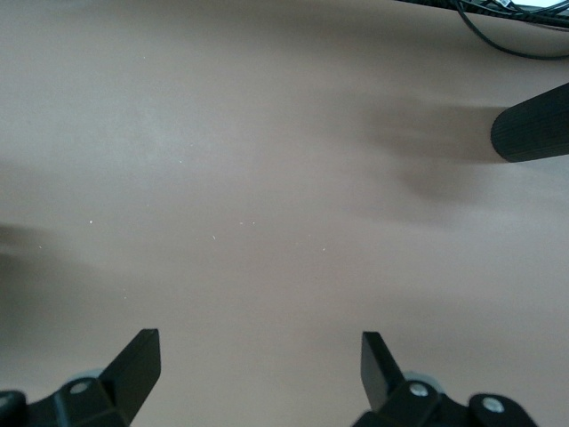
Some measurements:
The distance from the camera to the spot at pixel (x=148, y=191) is 60.6 cm.
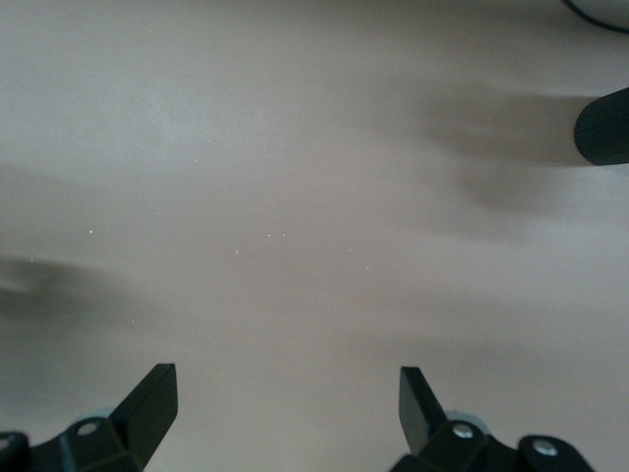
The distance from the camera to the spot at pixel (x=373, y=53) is 53.3 cm.
